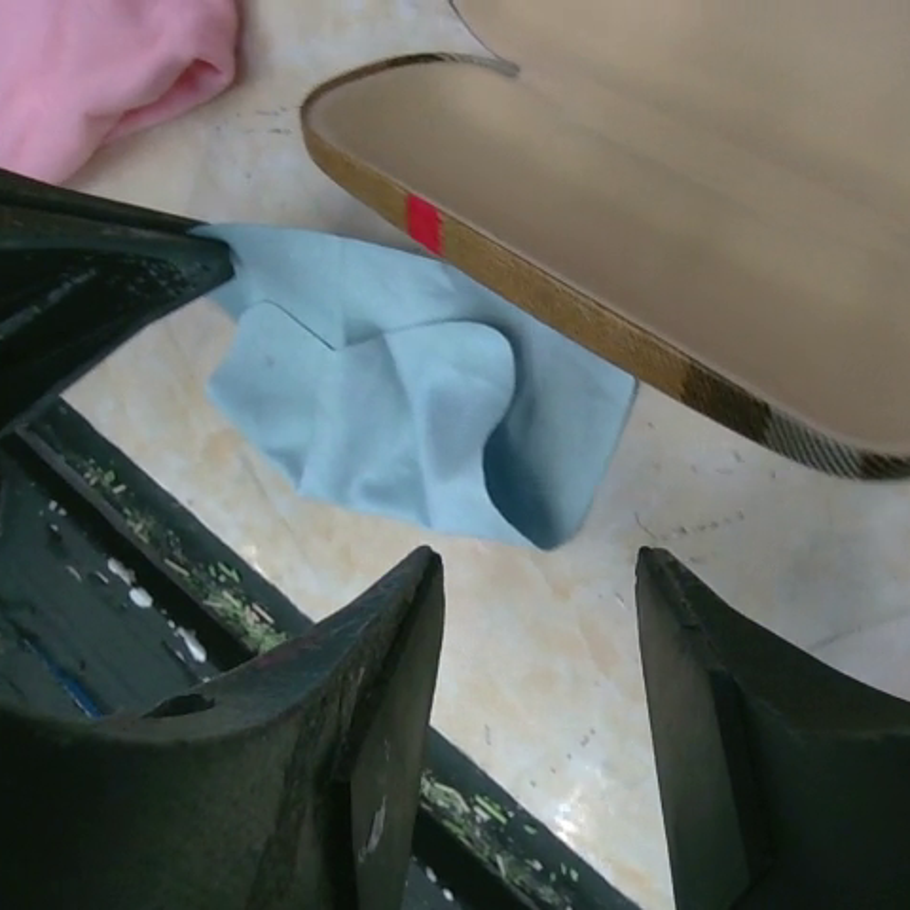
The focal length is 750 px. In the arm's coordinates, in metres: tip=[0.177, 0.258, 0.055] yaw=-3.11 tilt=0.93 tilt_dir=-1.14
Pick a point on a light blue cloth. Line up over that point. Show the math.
Light blue cloth: at (404, 397)
Spot straight below the gripper: (630, 533)
Error right in the picture ≈ -0.071 m
Error up in the picture ≈ 0.035 m
Picture right, in the arm's axes = (cos(yaw), sin(yaw)) = (cos(-3.11), sin(-3.11)) = (-1.000, -0.032)
Picture up, in the arm's axes = (-sin(yaw), cos(yaw)) = (0.032, -1.000)
Move = error right × picture right + error up × picture up = -0.071 × (-1.000, -0.032) + 0.035 × (0.032, -1.000) = (0.072, -0.033) m
Goal = tip + move = (0.177, 0.258) + (0.072, -0.033) = (0.249, 0.225) m
Length of the move = √(0.072² + (-0.033)²) = 0.079 m
Lined up before the move (within 0.02 m)? 0.079 ≥ 0.02, so no
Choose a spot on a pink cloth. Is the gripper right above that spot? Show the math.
Pink cloth: at (59, 76)
Spot straight below the gripper: (630, 533)
Error right in the picture ≈ -0.197 m
Error up in the picture ≈ 0.144 m
Picture right, in the arm's axes = (cos(yaw), sin(yaw)) = (cos(-3.11), sin(-3.11)) = (-1.000, -0.032)
Picture up, in the arm's axes = (-sin(yaw), cos(yaw)) = (0.032, -1.000)
Move = error right × picture right + error up × picture up = -0.197 × (-1.000, -0.032) + 0.144 × (0.032, -1.000) = (0.202, -0.138) m
Goal = tip + move = (0.177, 0.258) + (0.202, -0.138) = (0.379, 0.120) m
Length of the move = √(0.202² + (-0.138)²) = 0.245 m
Lined up (within 0.02 m)? 0.245 ≥ 0.02, so no
